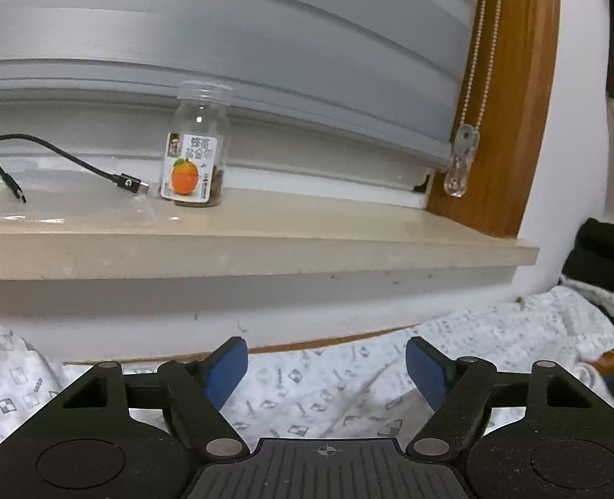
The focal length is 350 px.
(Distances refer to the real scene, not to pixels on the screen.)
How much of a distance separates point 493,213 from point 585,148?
1.170ft

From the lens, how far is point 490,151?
38.4 cm

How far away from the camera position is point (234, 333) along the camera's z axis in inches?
10.77

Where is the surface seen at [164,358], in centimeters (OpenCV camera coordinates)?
(-10.9, 8.1, 24.4)

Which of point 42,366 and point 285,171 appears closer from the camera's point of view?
point 42,366

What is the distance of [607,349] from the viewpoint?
0.382 meters

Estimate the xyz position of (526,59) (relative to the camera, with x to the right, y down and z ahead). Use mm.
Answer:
(267, -238, 329)

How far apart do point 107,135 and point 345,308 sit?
260 mm

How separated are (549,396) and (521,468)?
3.7 centimetres

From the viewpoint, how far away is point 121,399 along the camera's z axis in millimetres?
71

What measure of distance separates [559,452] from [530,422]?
1.1 cm

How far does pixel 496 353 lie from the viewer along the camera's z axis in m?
0.325

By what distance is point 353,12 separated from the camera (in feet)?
0.948

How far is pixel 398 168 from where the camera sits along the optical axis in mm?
423

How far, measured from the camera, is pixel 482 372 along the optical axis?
0.277 ft

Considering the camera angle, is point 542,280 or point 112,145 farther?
point 542,280

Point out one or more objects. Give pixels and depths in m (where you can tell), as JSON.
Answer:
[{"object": "black cable", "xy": [61, 155]}, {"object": "windowsill", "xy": [226, 242], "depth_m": 0.200}, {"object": "small clear jar", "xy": [195, 162]}]

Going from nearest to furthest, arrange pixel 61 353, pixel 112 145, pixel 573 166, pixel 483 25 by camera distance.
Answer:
pixel 61 353 < pixel 112 145 < pixel 483 25 < pixel 573 166
